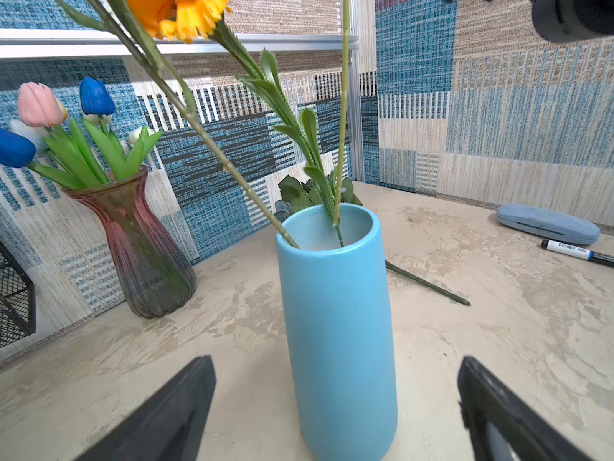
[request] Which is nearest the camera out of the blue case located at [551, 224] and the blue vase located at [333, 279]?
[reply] blue vase
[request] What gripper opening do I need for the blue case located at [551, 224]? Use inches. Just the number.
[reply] 2.1
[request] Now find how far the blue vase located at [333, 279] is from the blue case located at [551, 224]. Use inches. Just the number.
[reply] 20.8
